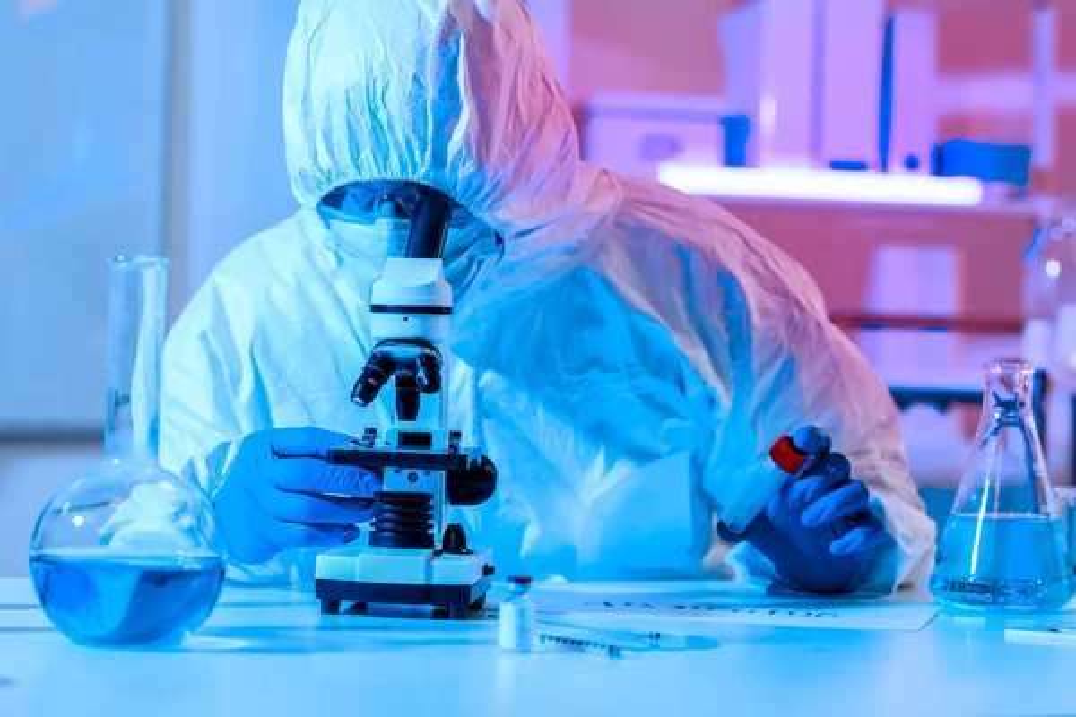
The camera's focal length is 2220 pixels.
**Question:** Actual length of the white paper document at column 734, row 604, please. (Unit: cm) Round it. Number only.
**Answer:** 31

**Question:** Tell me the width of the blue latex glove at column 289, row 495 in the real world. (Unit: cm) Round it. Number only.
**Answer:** 11

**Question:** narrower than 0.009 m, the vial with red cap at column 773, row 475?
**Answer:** Nope.

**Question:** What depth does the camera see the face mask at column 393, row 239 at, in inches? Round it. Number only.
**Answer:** 62

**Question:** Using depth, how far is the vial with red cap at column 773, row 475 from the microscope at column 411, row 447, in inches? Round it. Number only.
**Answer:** 12

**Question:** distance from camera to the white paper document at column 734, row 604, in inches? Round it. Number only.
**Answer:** 62

